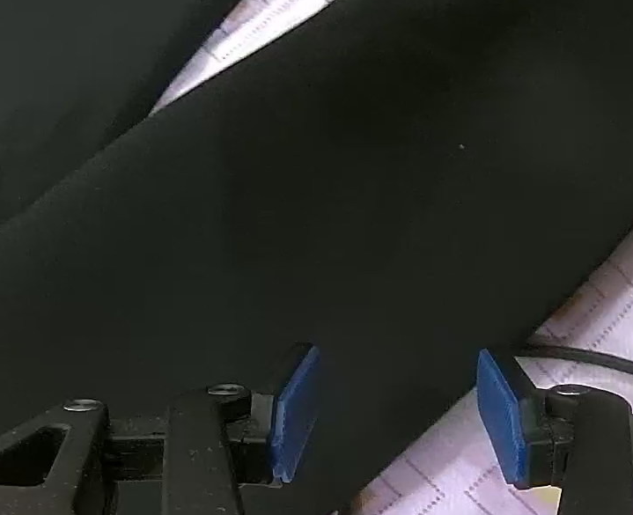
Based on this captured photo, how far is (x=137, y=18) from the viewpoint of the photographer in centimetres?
26.8

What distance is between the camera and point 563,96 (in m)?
0.202

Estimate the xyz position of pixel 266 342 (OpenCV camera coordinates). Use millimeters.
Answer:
(-17, 28, 215)

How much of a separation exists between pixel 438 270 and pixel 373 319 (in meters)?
0.026

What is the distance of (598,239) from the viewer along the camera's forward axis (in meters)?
0.201

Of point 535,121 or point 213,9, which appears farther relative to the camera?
point 213,9

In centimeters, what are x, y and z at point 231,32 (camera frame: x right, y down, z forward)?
(-3.8, -9.6, 26.9)

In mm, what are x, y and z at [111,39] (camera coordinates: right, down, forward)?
(-93, -94, 269)

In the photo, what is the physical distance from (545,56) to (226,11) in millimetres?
140

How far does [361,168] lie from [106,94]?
12.6 cm

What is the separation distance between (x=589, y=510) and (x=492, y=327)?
138 mm

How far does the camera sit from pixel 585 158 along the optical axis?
201 millimetres

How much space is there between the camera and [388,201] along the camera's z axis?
21.1cm

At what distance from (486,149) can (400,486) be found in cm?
11.7

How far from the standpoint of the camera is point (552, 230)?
0.203m

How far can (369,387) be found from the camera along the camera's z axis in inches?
8.19

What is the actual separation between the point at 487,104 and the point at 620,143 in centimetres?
4.7

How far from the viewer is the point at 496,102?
0.206m

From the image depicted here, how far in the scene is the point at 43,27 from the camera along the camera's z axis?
275 millimetres
